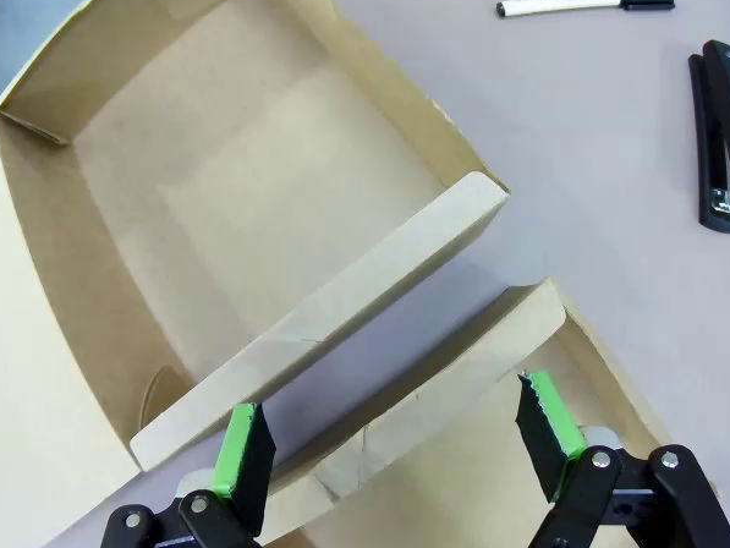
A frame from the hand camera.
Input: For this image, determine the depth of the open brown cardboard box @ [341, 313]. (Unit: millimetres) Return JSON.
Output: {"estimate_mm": 149}
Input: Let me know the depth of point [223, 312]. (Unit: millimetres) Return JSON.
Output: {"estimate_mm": 249}
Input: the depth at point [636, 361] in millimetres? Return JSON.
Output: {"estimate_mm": 219}
